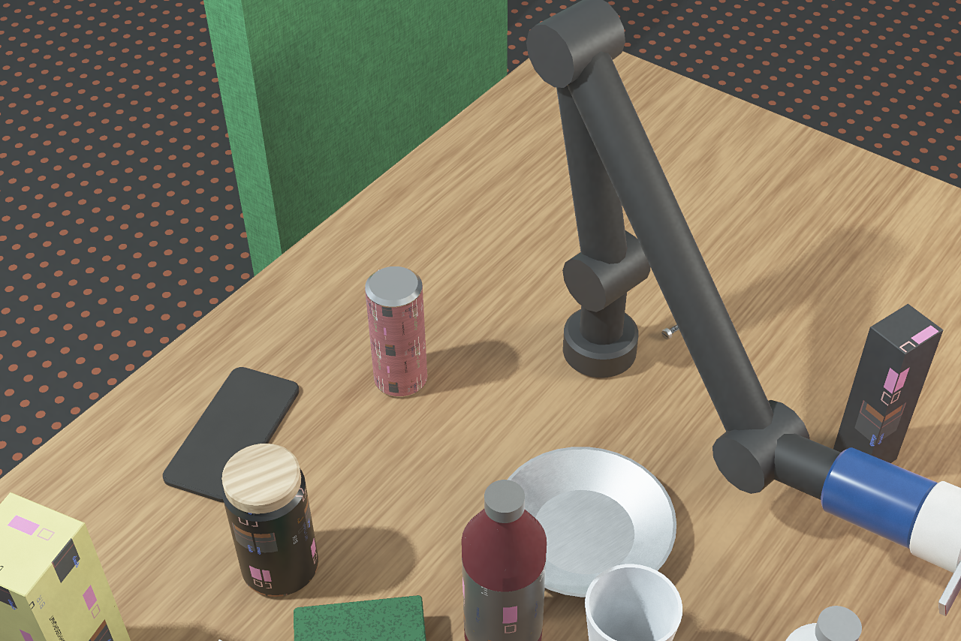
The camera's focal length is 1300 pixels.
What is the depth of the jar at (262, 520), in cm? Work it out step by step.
Real span ≈ 6.6 cm
Opposite edges: (230, 527), (310, 512)
Apparent span = √((310 - 230)² + (527 - 512)²) = 81 px
Distance = focal length × real span / apparent span = 1300 × 6.6 / 81 = 105.9 cm
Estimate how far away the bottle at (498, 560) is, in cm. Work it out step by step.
Real span ≈ 6.3 cm
Opposite edges: (462, 560), (545, 560)
Apparent span = 545 - 462 = 83 px
Distance = focal length × real span / apparent span = 1300 × 6.3 / 83 = 98.7 cm
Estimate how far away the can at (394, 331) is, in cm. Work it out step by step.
Real span ≈ 5.1 cm
Opposite edges: (370, 333), (424, 330)
Apparent span = √((424 - 370)² + (333 - 330)²) = 54 px
Distance = focal length × real span / apparent span = 1300 × 5.1 / 54 = 122.8 cm
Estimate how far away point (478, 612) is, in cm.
102.1
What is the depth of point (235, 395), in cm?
126.5
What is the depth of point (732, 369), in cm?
109.0
